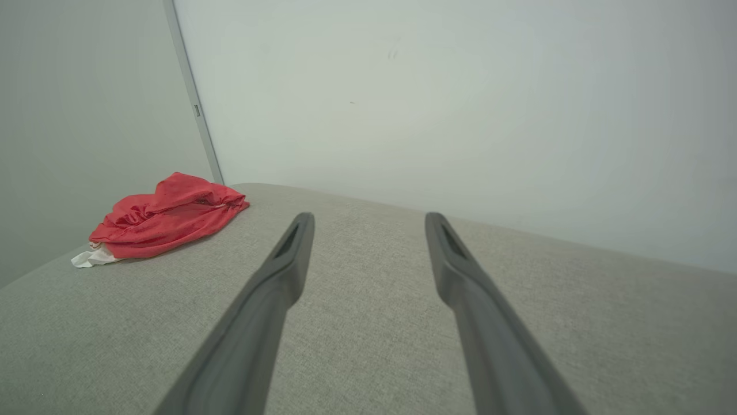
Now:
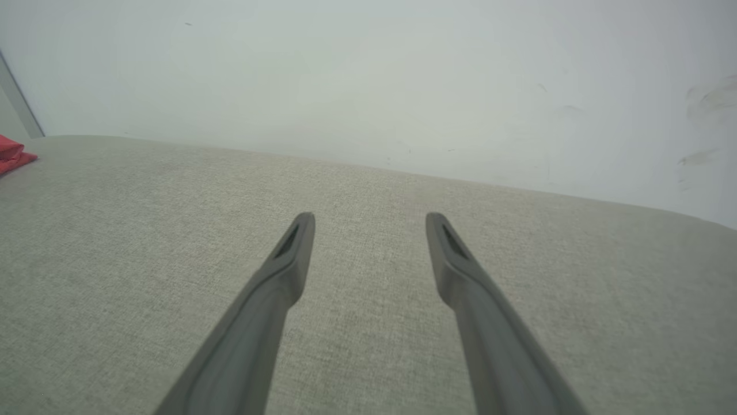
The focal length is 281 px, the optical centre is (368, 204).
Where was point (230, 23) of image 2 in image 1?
[386, 102]
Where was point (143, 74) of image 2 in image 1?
[308, 138]
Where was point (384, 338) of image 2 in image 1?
[582, 394]
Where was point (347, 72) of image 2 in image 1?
[486, 141]
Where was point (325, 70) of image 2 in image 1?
[465, 139]
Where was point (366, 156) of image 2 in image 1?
[496, 213]
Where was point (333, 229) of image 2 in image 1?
[508, 292]
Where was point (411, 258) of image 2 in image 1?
[588, 328]
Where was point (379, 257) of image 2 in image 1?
[557, 323]
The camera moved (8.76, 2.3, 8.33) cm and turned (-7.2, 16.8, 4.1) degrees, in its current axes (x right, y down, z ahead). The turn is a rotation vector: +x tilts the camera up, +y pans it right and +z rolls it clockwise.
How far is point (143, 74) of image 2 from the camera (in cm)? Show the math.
In image 1: (308, 138)
Lens distortion: too large to triangulate
Estimated depth ≈ 56.7 cm
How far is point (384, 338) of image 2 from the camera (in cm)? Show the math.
In image 1: (582, 394)
Lens distortion: too large to triangulate
Estimated depth ≈ 15.9 cm
